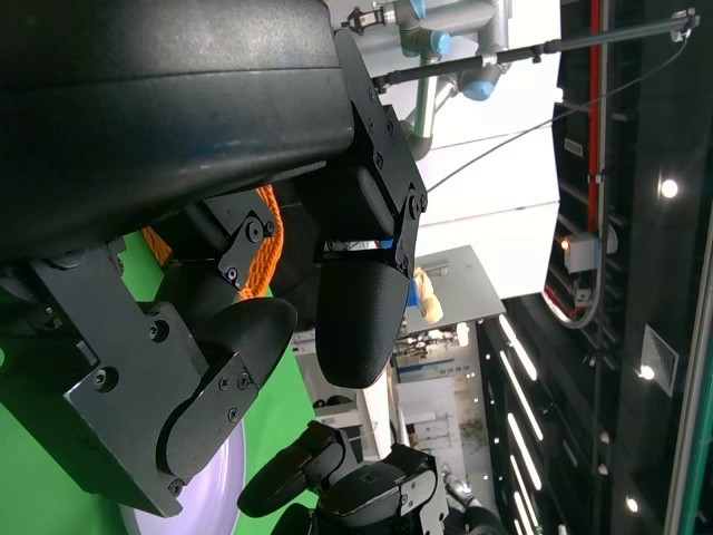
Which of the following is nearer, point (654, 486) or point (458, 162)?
point (458, 162)

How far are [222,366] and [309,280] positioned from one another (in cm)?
106.3

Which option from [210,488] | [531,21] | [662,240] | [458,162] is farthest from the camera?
[662,240]

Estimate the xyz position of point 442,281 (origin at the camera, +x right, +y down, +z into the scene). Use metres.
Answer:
(0.303, 0.046, 1.683)

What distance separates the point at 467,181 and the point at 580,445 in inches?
186.32

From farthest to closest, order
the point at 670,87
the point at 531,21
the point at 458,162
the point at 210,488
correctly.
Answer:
the point at 670,87, the point at 458,162, the point at 531,21, the point at 210,488

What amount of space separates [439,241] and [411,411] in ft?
12.751

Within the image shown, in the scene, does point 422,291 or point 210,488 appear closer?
point 210,488

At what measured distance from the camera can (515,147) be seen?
210.3 cm

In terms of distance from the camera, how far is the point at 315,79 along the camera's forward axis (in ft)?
0.286

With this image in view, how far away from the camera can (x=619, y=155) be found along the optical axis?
400.4cm

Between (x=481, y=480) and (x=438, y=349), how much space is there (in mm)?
1858

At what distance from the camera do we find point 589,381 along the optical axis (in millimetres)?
5061

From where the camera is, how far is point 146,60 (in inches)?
2.38

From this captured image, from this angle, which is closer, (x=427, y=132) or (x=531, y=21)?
(x=427, y=132)

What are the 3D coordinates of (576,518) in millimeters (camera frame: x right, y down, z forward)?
(2764, 3242, 5596)

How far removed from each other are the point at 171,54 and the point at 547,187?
2.412 meters

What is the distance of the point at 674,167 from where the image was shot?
328.8 centimetres

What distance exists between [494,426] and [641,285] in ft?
8.811

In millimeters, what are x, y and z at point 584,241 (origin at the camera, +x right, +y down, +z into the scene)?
(2341, -300, 4605)

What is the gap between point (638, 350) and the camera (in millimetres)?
4182

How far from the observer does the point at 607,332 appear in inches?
184.30

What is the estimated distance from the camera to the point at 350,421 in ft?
4.828
